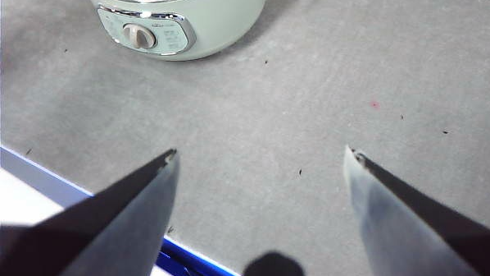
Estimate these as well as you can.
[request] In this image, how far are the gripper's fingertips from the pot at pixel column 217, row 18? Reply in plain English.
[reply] roughly 342 millimetres
